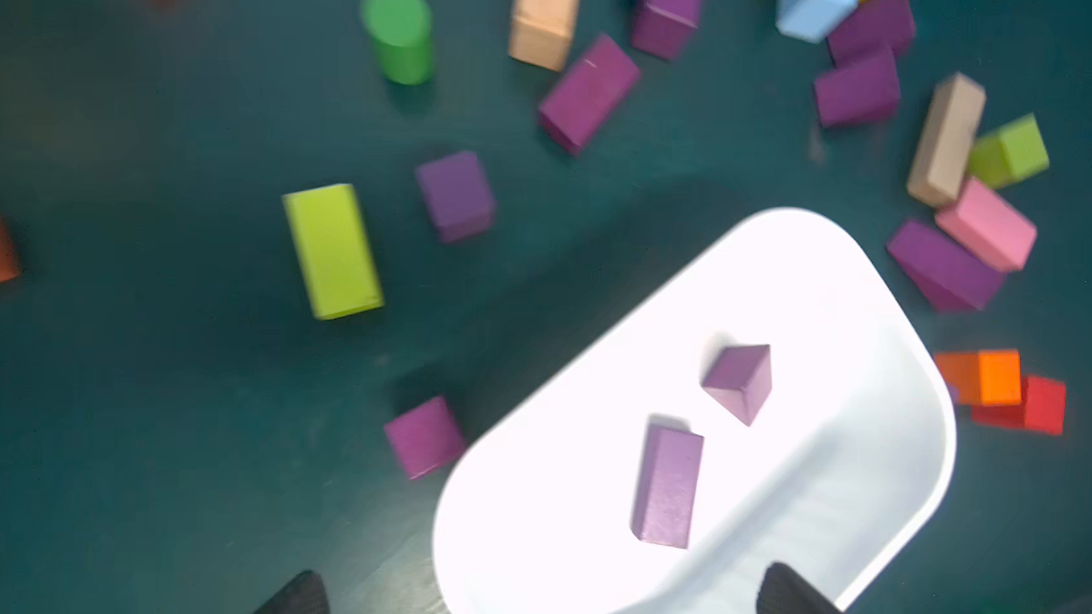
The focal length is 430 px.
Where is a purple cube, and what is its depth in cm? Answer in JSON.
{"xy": [597, 83], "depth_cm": 24.5}
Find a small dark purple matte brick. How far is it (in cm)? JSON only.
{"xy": [880, 21], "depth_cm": 27.1}
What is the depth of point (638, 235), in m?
0.262
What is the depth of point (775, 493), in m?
0.265
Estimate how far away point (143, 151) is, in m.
0.219
